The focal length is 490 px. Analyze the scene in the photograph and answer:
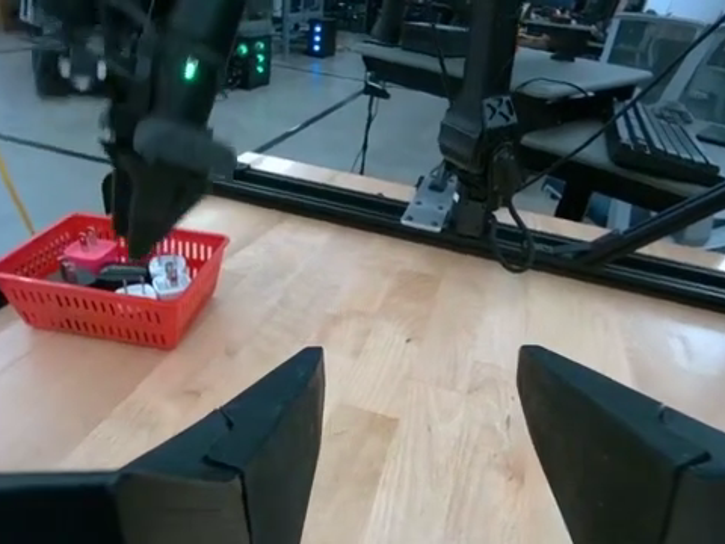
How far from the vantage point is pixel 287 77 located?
5.15 m

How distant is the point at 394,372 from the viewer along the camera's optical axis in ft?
1.33

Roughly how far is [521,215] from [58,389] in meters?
0.59

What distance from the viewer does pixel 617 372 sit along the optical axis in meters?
0.43

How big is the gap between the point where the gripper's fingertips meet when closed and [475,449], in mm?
267

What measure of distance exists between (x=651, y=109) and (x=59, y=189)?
2636mm

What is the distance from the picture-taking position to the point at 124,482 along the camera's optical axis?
0.121 feet

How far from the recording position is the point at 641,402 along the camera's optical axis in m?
0.07

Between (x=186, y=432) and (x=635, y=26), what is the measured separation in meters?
3.16

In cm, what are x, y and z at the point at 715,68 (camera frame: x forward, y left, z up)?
(147.3, -108.6, 62.5)

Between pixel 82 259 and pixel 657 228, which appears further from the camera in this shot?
pixel 657 228

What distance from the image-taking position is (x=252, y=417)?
72 millimetres

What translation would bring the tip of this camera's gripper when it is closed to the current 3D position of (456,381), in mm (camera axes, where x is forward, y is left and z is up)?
(294, -66, -71)

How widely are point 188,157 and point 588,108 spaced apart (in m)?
0.95

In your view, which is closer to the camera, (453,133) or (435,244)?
(453,133)

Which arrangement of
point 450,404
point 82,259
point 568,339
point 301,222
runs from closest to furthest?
point 450,404 → point 82,259 → point 568,339 → point 301,222

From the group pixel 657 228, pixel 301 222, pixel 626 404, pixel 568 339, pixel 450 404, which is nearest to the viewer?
pixel 626 404

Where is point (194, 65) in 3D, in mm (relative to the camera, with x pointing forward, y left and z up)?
(318, 108, 133)

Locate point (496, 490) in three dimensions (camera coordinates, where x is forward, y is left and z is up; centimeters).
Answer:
(31.7, -8.8, -14.4)

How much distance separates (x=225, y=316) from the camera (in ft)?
1.47

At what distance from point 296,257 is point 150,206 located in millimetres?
235

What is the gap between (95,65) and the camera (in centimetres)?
30.6

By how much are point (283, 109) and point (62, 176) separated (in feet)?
6.50

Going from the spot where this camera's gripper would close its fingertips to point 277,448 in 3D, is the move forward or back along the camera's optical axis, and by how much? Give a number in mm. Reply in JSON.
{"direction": "back", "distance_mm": 38}

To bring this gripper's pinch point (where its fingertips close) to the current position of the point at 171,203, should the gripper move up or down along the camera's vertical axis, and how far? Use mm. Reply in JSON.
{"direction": "up", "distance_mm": 66}

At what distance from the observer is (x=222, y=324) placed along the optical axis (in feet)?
1.43

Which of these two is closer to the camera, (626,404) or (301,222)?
(626,404)
